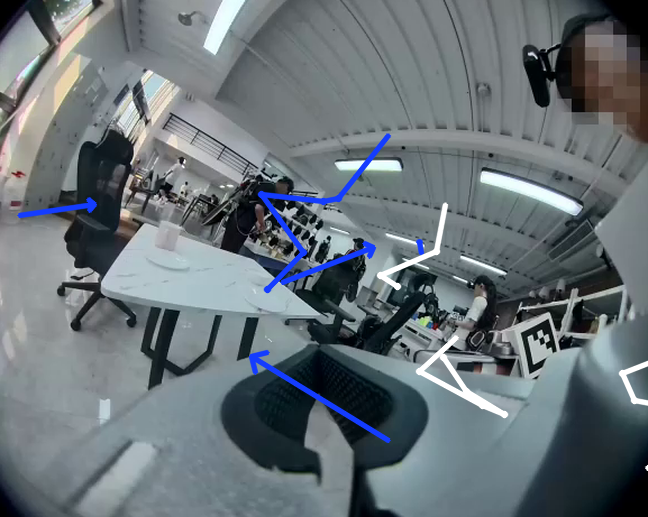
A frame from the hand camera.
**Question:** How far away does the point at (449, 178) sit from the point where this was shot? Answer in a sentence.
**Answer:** The depth of the point at (449, 178) is 217 cm.

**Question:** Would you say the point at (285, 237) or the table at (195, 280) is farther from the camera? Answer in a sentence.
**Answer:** Checking the point at (285, 237) against the table at (195, 280), the farther from the camera turns out to be the point at (285, 237).

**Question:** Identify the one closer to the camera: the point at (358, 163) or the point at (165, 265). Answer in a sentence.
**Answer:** Of the point at (358, 163) and the point at (165, 265), the one in front from the camera's view is the point at (165, 265).

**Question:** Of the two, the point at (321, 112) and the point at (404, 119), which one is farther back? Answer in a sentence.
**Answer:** Between the point at (404, 119) and the point at (321, 112), the one that lies farther from the camera is the point at (321, 112).

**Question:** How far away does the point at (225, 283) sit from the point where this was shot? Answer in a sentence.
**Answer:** The range from the camera to the point at (225, 283) is 53 cm.

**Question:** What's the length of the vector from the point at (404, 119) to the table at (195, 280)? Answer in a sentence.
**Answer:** A string stretched from the point at (404, 119) to the table at (195, 280) would measure 254 cm.

